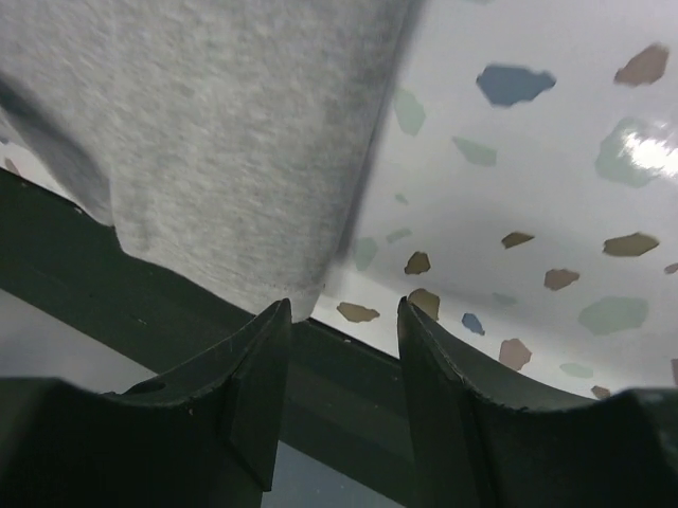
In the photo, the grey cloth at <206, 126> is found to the left of the gripper.
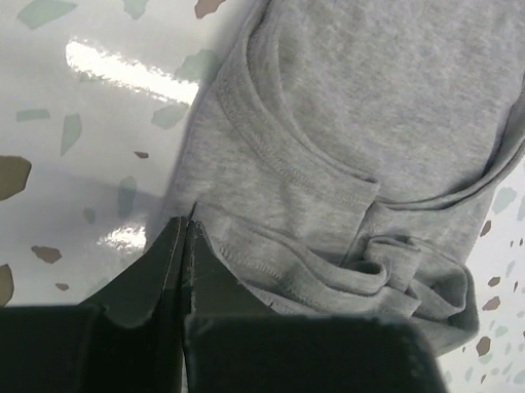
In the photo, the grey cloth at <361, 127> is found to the right of the gripper.
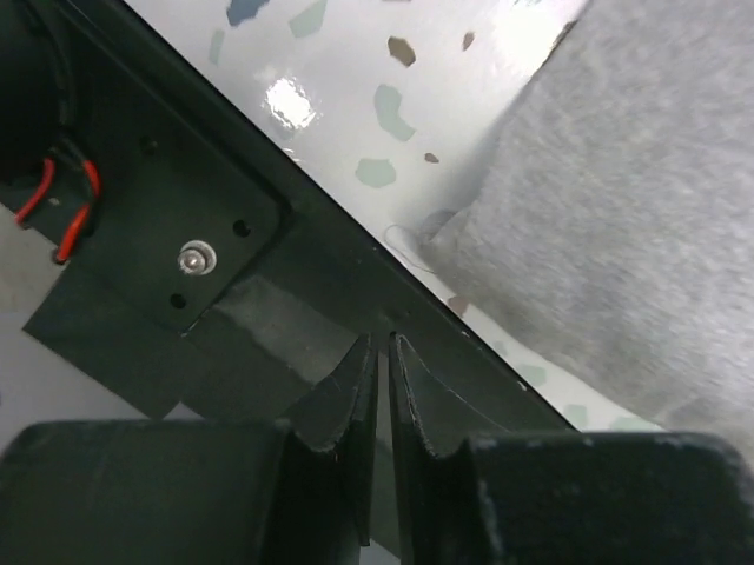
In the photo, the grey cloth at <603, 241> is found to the right of the gripper.
